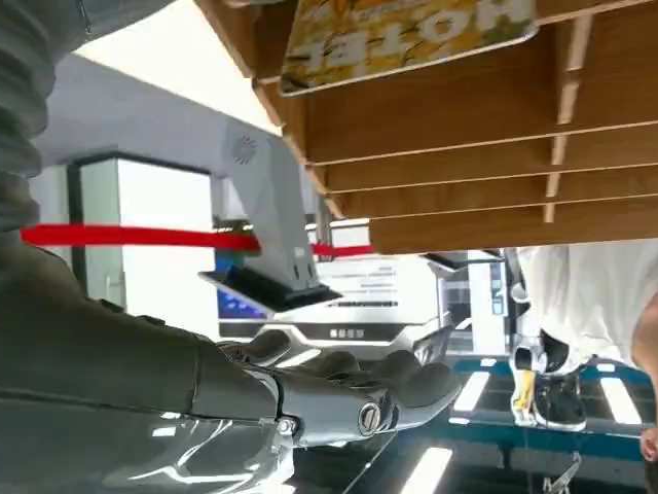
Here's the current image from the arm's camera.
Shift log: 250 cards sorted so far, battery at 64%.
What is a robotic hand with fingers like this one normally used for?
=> Grasping and handling objects.
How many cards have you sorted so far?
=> 250 cards.
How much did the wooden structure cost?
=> I can't tell from the photo.
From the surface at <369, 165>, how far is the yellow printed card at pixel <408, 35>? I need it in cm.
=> 11.0 cm
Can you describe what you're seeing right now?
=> I see a dark robotic hand in a bright indoor space that appears upside down, with a wooden slatted structure, a printed card, a red strap and part of a person in the view.
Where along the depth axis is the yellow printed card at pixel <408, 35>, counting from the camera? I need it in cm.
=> 9.3 cm
